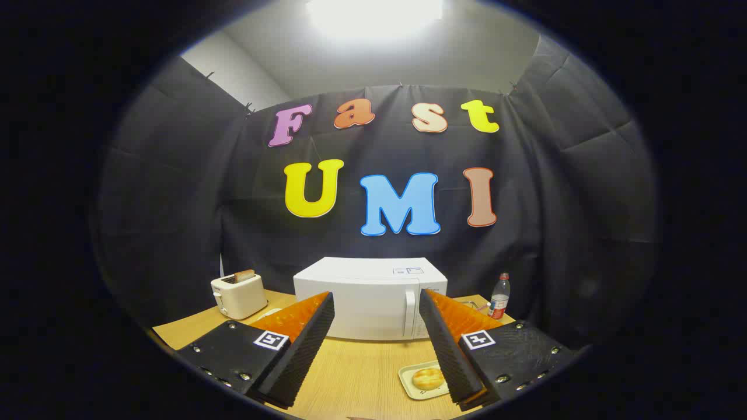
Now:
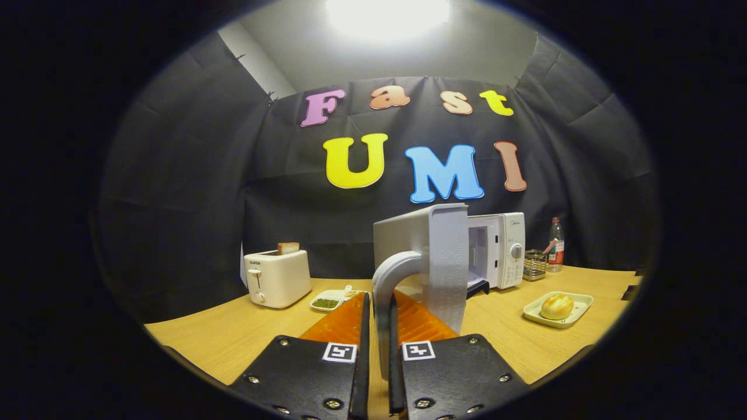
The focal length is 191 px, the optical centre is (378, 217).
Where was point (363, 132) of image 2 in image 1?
[321, 157]
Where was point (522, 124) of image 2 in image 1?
[508, 142]
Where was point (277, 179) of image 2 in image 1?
[246, 201]
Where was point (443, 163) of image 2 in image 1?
[399, 195]
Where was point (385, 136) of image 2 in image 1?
[341, 163]
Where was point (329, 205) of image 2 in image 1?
[289, 228]
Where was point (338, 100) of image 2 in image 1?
[304, 117]
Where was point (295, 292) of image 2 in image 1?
[250, 309]
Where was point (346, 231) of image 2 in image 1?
[300, 256]
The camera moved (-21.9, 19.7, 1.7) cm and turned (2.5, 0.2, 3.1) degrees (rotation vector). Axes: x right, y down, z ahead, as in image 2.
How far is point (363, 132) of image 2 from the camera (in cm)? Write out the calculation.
In image 1: (321, 157)
Lens distortion: too large to triangulate
Estimated depth ≈ 87.6 cm
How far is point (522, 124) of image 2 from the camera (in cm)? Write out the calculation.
In image 1: (508, 142)
Lens distortion: too large to triangulate
Estimated depth ≈ 78.0 cm
